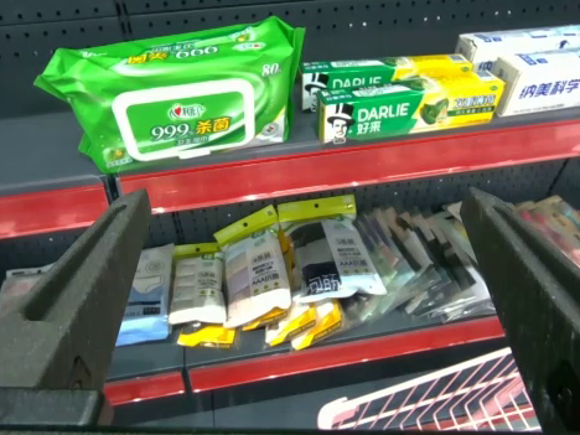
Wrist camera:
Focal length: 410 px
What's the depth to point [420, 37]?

642 mm

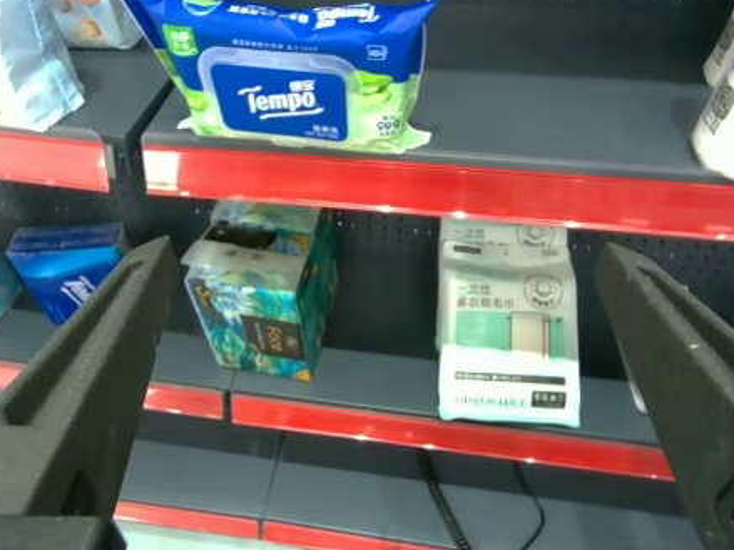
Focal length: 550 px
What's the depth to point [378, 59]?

343 mm

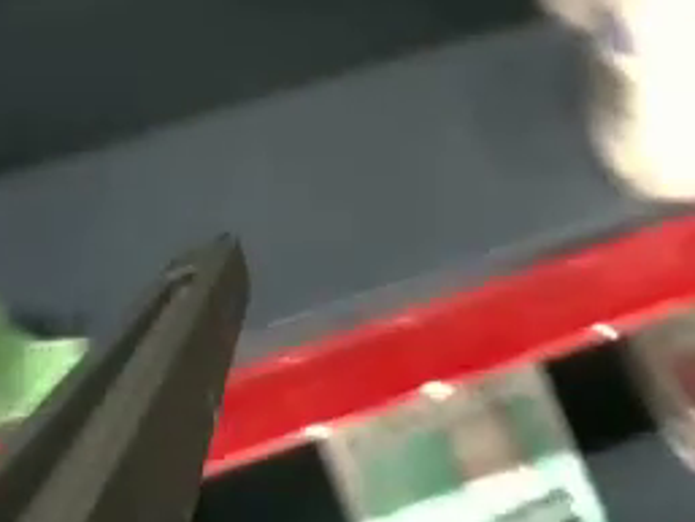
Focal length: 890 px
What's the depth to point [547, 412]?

619 mm

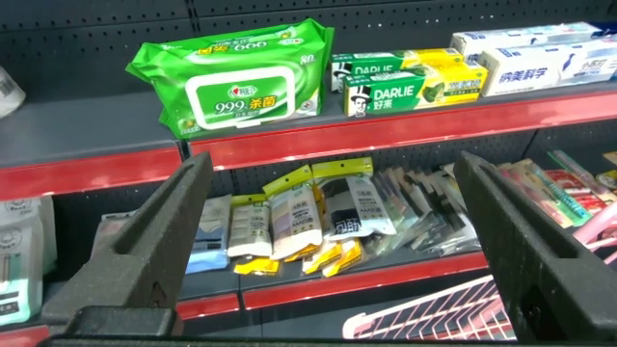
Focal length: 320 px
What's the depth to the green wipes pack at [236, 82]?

349 mm

